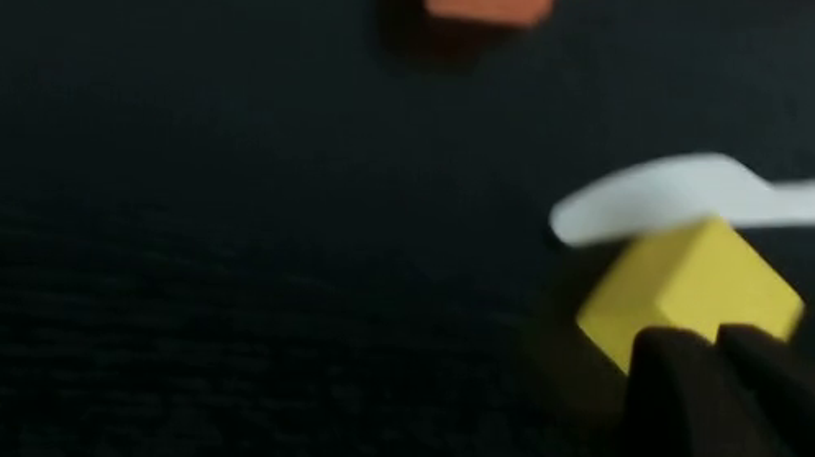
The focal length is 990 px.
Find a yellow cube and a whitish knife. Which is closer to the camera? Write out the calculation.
Yellow cube: at (687, 292), depth ≈ 25.1 cm
Whitish knife: at (687, 200), depth ≈ 30.0 cm
Depths: 25.1 < 30.0
Answer: yellow cube
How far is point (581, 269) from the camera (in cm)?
28.6
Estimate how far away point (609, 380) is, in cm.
27.7
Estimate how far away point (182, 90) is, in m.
0.267
